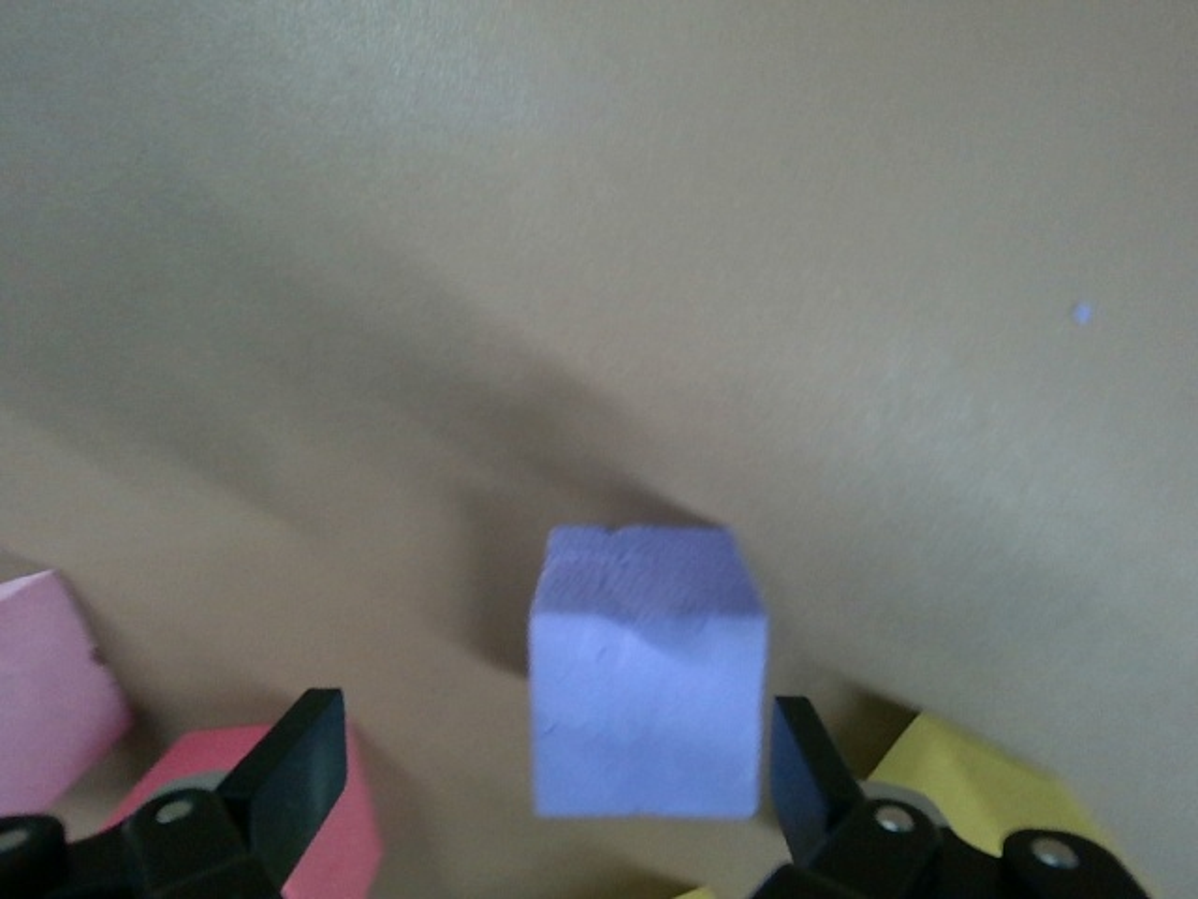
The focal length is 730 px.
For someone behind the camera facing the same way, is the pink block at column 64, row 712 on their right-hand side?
No.
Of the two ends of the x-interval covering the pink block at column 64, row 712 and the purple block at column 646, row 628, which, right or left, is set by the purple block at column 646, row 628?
Right.
